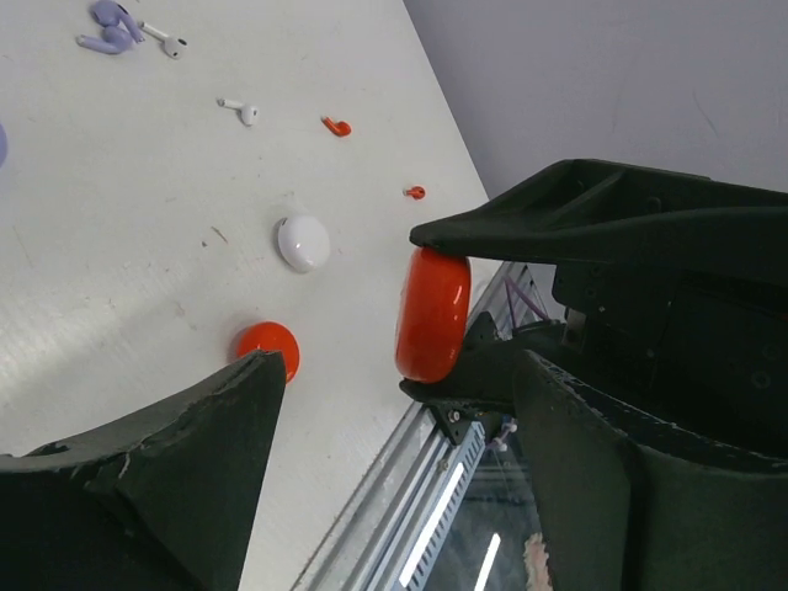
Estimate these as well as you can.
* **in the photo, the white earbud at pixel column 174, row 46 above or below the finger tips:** above
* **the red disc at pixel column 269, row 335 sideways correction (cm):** 9.1 to the left
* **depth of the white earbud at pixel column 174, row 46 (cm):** 34.3
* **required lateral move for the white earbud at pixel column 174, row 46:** left
